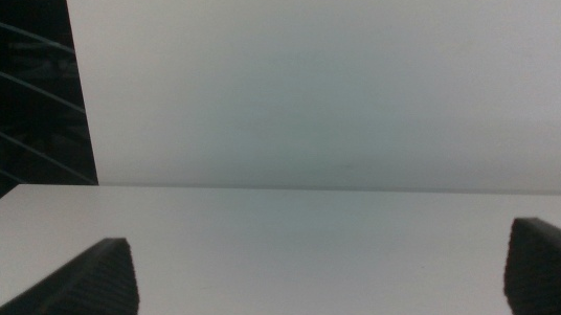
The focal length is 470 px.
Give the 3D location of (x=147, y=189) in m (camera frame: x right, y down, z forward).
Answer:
(-0.171, 0.042, 0.619)

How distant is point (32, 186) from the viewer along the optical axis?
628 mm

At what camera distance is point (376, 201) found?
58.8cm

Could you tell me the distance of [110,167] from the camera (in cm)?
67.9

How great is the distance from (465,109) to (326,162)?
199 millimetres

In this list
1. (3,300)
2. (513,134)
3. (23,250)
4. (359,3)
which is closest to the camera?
(3,300)

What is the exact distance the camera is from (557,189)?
2.167 ft

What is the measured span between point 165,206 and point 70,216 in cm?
10.5

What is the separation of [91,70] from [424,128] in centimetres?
44.3

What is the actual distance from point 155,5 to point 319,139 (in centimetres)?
26.9

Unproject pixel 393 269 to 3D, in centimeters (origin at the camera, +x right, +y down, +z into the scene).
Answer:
(11.1, 11.0, 46.5)

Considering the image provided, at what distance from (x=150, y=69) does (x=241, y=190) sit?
0.20 meters

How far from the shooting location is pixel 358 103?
62.3 centimetres

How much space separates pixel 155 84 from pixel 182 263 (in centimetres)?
25.7

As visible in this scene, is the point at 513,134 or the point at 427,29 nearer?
the point at 427,29

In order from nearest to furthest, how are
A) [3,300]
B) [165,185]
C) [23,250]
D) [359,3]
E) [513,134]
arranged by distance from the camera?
[3,300]
[23,250]
[359,3]
[513,134]
[165,185]

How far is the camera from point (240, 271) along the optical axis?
0.46 m

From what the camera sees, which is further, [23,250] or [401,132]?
[401,132]

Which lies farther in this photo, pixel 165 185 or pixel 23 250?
pixel 165 185

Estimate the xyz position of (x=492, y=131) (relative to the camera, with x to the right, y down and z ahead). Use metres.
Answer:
(0.286, -0.035, 0.630)

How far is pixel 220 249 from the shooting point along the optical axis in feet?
1.63

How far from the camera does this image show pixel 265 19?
0.58 metres

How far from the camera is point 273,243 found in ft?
1.66
